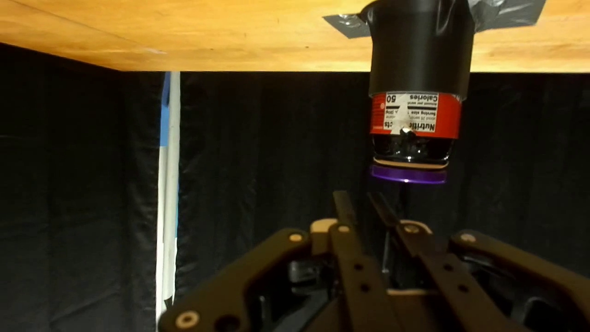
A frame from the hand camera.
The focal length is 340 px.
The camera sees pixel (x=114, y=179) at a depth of 78.6 centimetres.
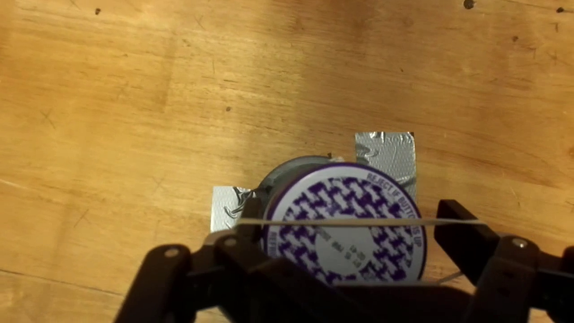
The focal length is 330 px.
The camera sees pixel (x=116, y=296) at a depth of 26.7 centimetres.
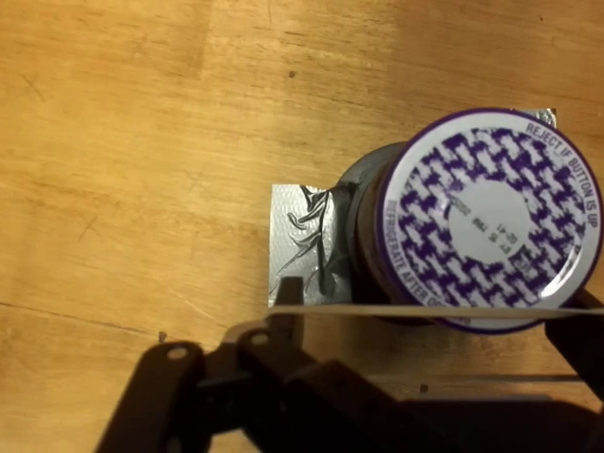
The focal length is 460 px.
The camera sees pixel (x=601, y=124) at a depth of 25.8 centimetres.
